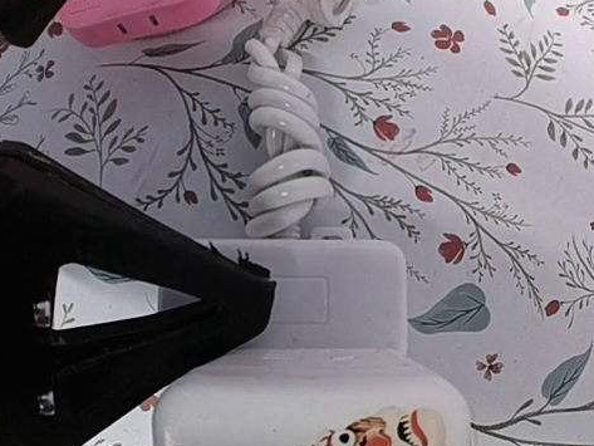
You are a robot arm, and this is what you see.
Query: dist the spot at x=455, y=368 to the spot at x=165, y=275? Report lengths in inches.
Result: 4.6 in
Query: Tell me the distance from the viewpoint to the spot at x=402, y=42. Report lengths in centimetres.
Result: 18.1 cm
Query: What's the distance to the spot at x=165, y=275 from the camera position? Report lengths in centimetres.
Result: 8.9 cm
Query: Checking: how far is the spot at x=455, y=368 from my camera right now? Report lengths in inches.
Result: 5.9 in
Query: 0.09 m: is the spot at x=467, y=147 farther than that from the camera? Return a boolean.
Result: true
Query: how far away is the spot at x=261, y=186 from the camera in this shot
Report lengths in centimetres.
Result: 13.8 cm
